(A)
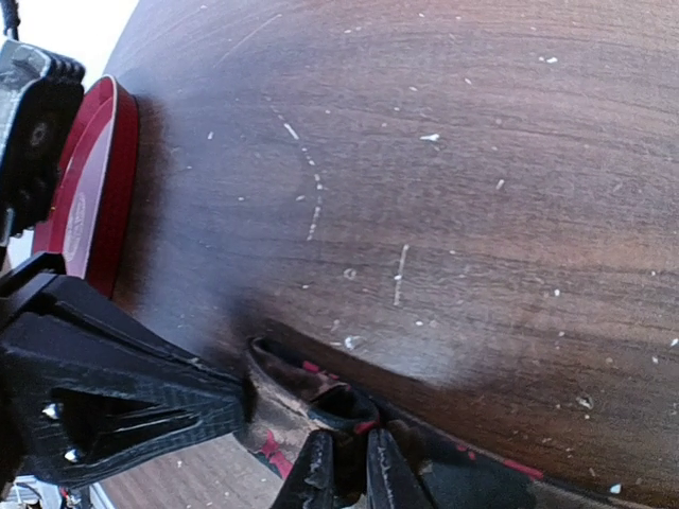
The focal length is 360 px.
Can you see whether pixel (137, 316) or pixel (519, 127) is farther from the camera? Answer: Pixel (137, 316).
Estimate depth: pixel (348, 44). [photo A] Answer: 13.4 cm.
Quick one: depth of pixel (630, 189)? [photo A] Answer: 7.3 cm.
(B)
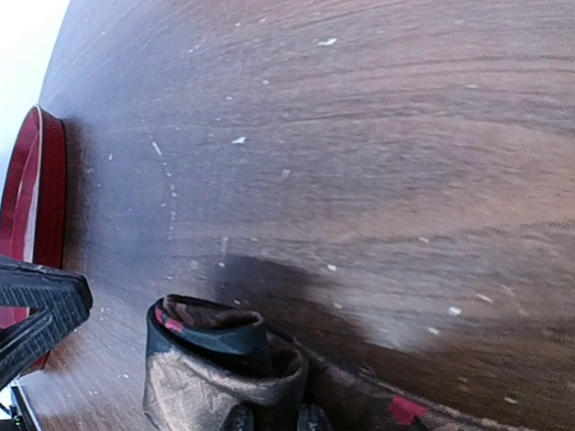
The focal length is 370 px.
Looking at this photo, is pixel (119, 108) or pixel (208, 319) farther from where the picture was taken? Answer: Pixel (119, 108).
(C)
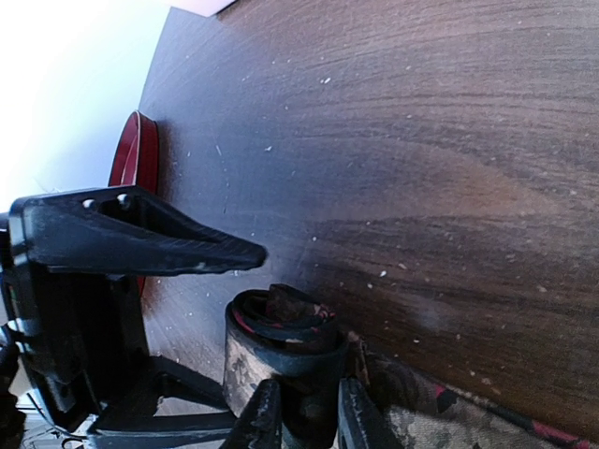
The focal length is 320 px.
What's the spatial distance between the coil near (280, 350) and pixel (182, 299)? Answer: 17.3 cm.
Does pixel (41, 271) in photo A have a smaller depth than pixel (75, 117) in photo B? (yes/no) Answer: Yes.
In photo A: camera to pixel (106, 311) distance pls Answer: 10.3 cm.
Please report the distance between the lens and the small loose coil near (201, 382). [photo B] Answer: 8.9 cm.
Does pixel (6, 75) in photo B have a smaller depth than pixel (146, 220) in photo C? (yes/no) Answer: No.
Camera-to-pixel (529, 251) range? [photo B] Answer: 6.9 cm.
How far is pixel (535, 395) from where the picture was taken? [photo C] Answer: 6.0 cm.
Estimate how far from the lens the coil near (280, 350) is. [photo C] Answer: 8.7 cm.
